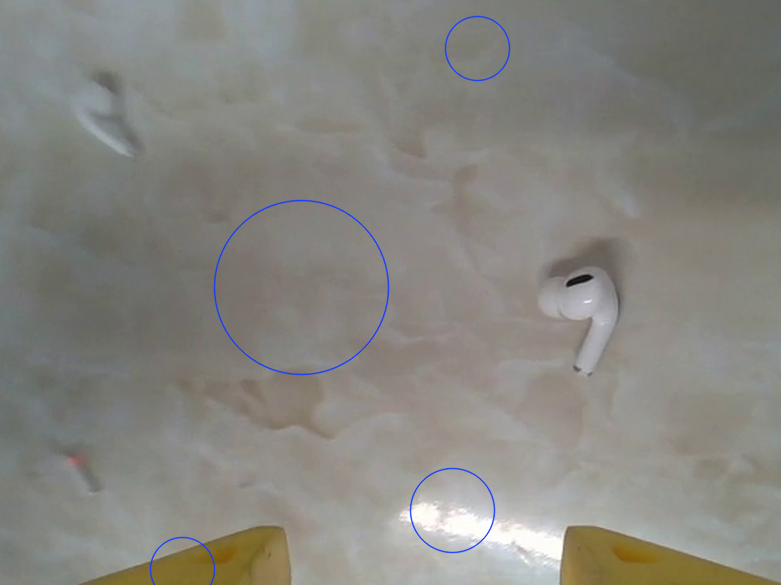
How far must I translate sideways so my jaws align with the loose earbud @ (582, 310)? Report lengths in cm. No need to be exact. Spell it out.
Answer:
right five centimetres
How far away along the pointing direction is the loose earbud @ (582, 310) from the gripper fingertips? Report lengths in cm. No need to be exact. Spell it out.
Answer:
eight centimetres
